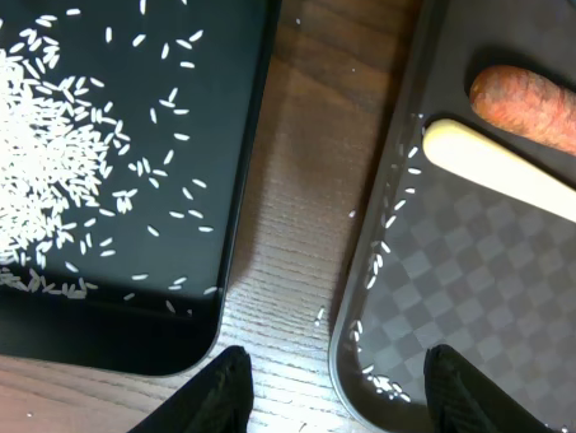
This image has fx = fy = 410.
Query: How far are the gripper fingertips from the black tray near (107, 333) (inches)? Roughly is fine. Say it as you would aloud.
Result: Five inches
